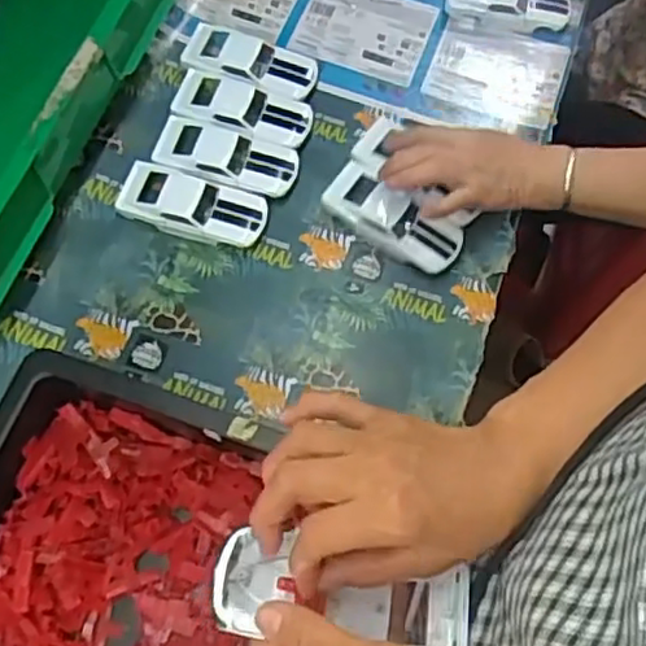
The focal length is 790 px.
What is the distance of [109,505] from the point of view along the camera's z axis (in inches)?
24.65

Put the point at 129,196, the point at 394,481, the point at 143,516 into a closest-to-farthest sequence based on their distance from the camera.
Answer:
the point at 394,481 < the point at 143,516 < the point at 129,196

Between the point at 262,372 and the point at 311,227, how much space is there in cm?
14.4

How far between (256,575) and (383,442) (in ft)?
0.321

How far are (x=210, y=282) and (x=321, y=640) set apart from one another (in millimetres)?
387

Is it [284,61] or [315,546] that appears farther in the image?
[284,61]

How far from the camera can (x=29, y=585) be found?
1.992 ft

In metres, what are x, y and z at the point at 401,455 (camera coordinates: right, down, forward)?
(0.041, 0.064, 0.408)

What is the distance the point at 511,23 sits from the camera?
796 mm

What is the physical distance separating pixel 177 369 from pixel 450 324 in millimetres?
238

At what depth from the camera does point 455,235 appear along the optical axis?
70.6cm

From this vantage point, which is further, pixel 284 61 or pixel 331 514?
pixel 284 61

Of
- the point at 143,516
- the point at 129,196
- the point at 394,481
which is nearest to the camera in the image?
the point at 394,481

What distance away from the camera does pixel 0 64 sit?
0.698 metres

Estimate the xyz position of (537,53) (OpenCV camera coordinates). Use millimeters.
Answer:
(230, -289, 797)

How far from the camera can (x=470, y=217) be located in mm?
702

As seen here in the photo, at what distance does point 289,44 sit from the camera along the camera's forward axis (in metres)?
0.786

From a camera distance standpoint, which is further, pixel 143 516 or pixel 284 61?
pixel 284 61

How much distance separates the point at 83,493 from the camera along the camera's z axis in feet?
2.045

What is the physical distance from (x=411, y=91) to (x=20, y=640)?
567 millimetres

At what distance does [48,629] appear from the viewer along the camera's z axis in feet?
1.990

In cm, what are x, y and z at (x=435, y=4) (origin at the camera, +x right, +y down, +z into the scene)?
(12.5, -35.4, 82.8)

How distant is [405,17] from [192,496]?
0.523 meters
